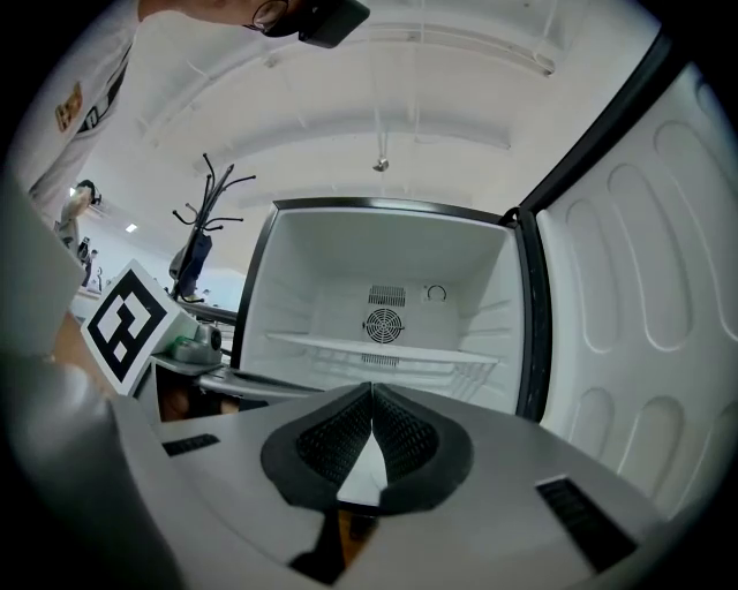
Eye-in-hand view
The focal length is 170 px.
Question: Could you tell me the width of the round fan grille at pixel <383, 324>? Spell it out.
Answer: Eight centimetres.

